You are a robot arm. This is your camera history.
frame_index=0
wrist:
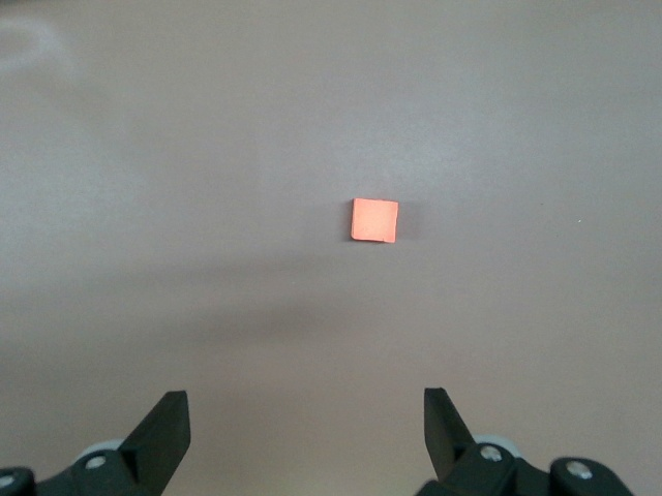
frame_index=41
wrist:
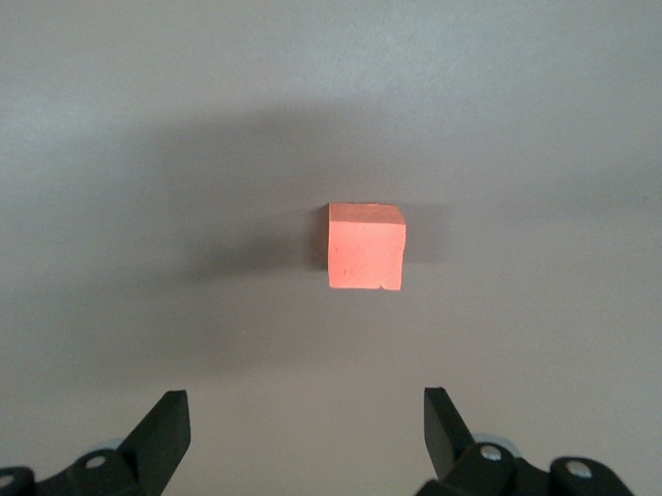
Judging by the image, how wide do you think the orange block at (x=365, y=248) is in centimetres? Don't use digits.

six centimetres

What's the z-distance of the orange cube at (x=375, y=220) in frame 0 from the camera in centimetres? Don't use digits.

fifty-nine centimetres

